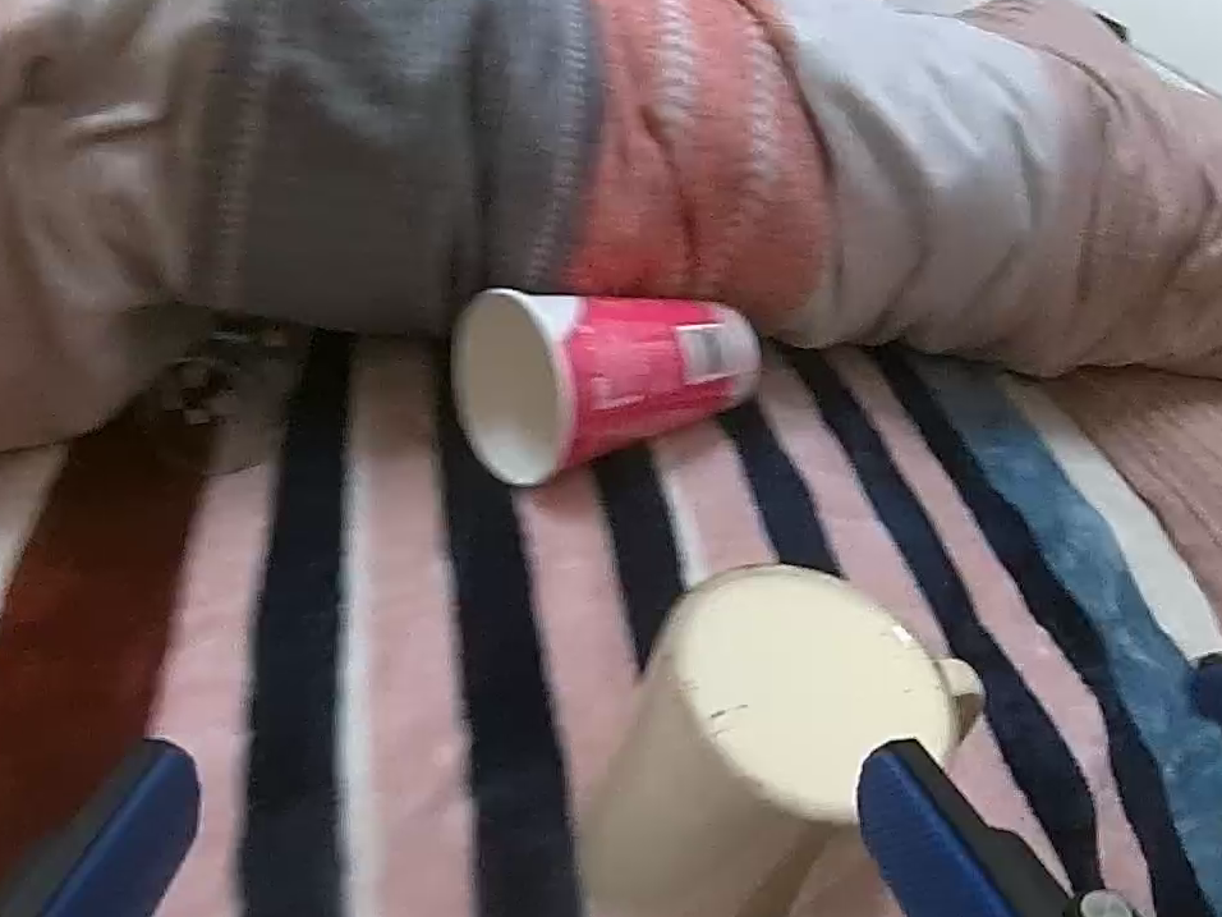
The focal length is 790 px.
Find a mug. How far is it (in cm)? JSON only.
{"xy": [752, 765], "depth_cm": 15.9}
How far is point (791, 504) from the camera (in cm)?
35.3
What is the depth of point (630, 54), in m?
0.303
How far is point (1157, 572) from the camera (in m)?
0.347
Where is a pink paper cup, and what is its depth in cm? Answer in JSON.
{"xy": [598, 394], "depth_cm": 30.4}
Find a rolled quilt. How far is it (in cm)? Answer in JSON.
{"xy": [279, 100], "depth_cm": 23.5}
